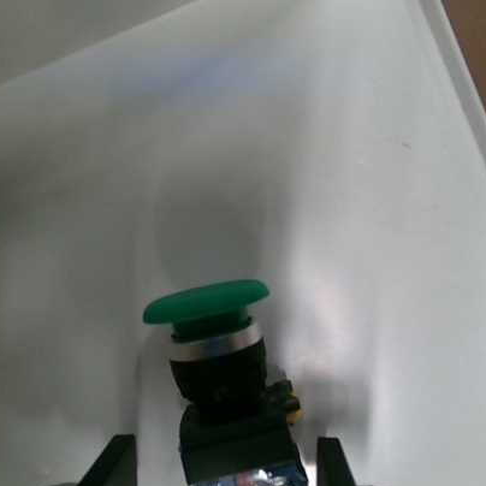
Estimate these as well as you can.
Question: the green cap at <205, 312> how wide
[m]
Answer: about 0.015 m

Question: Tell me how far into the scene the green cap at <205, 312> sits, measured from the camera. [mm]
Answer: about 135 mm

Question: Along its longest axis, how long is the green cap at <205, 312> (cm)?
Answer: about 3.4 cm

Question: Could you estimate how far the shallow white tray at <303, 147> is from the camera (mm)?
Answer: about 165 mm

